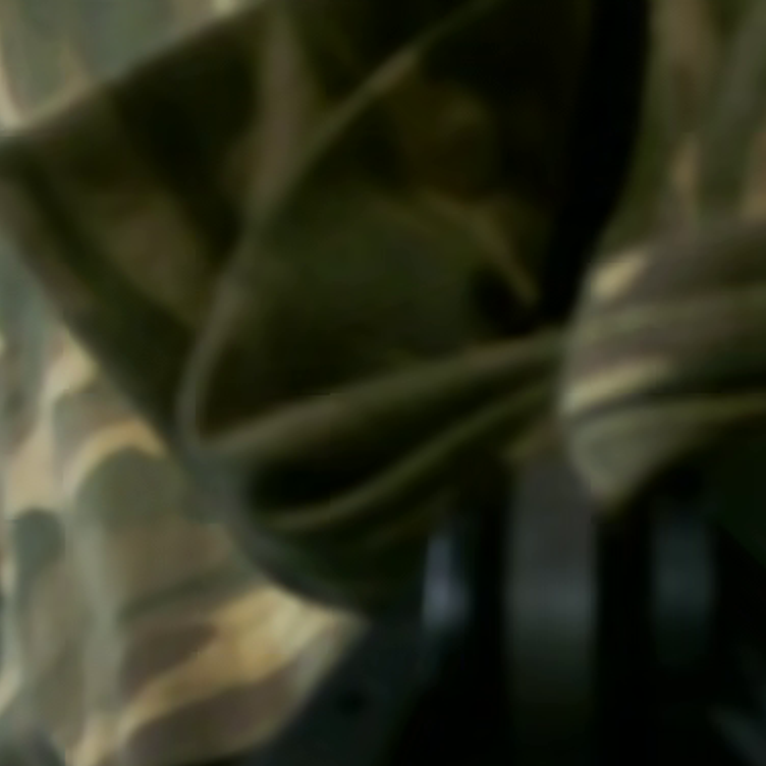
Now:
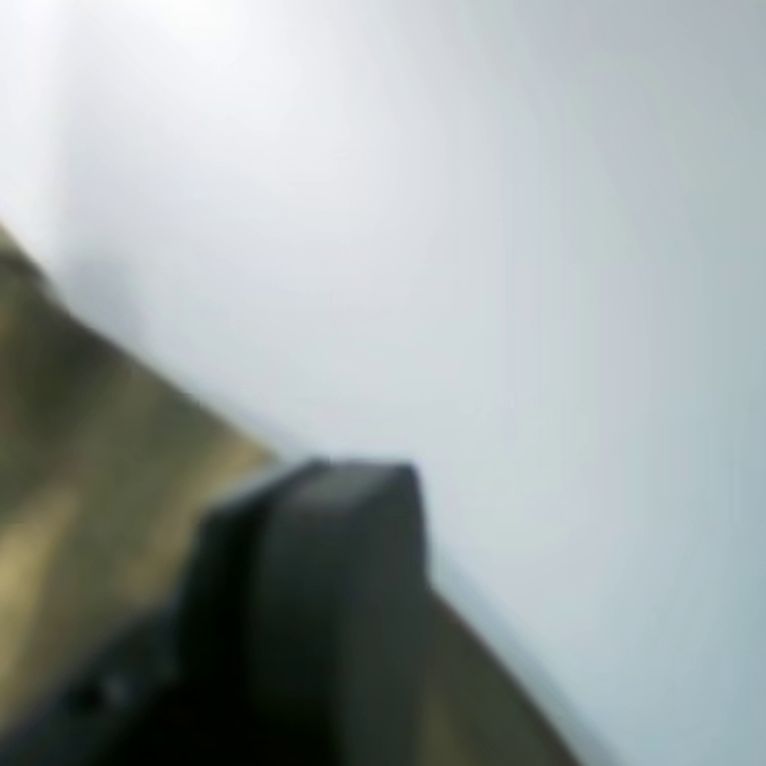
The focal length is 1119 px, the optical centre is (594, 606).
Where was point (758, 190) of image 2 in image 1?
out of view
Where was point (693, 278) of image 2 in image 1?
out of view
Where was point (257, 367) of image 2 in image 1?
out of view
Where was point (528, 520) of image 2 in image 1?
out of view
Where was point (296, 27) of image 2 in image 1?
out of view
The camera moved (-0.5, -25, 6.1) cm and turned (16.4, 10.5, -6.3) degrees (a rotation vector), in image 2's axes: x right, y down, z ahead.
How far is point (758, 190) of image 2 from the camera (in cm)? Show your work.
Same point in image 1: out of view, so can't triangulate
Depth ≈ 20.1 cm
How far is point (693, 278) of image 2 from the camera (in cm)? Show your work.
Same point in image 1: out of view, so can't triangulate
Depth ≈ 20.0 cm
